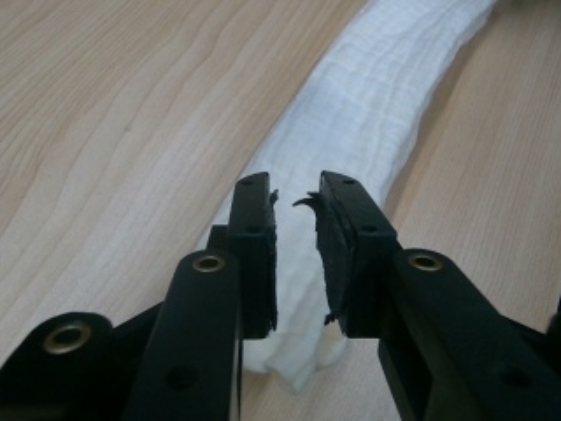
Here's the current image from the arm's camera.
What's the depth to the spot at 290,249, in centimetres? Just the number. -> 17.7
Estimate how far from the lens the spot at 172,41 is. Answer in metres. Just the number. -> 0.234
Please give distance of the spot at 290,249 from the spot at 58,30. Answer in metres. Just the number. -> 0.199
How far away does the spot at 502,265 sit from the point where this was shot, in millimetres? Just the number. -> 191
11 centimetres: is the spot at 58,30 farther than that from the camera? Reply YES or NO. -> YES
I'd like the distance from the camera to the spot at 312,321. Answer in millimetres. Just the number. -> 163
